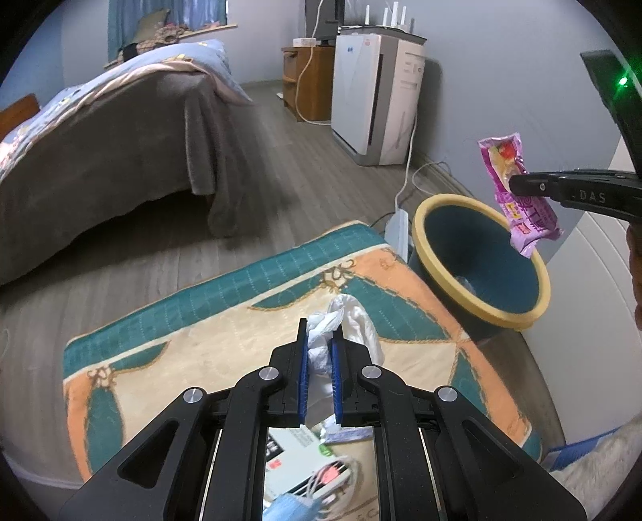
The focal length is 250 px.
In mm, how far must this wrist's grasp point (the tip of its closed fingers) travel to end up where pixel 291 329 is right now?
131

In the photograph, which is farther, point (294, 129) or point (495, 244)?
point (294, 129)

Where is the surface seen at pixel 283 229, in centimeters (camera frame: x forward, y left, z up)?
(69.0, 10.9, 9.9)

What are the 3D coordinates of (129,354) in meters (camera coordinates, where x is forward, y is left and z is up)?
(0.207, 0.221, -0.104)

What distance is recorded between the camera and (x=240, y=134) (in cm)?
118.0

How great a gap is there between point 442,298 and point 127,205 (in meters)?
0.757

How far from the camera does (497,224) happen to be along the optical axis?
0.373 metres

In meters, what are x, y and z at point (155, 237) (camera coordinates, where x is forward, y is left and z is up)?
(0.652, 0.529, 0.088)

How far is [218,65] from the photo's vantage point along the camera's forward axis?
44.1cm

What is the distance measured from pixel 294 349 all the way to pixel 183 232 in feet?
2.376

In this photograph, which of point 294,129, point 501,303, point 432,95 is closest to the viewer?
point 501,303

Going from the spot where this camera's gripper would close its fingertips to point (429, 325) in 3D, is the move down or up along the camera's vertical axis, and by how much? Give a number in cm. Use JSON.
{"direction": "down", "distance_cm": 3.4}

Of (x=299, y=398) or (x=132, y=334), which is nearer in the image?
(x=299, y=398)

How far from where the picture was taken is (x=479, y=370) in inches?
8.46

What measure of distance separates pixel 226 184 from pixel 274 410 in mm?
654

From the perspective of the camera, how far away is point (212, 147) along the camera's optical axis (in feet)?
1.676

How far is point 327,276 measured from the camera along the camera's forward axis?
290mm

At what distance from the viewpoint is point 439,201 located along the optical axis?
369mm

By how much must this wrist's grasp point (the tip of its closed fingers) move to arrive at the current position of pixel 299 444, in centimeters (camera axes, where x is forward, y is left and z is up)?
(3.6, 1.9, -11.5)

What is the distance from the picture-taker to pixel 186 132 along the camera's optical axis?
0.437 metres

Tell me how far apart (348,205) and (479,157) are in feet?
1.648

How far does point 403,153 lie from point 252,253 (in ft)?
2.539

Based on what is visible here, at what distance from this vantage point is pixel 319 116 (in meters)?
1.321

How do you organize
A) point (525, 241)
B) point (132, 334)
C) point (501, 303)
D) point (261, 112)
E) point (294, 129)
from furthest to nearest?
point (261, 112)
point (294, 129)
point (501, 303)
point (132, 334)
point (525, 241)

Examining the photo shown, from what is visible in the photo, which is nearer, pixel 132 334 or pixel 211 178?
pixel 132 334

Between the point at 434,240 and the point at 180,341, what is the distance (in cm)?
41.5

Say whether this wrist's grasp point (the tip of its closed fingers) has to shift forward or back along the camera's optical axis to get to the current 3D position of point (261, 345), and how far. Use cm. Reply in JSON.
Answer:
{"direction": "forward", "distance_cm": 11.0}
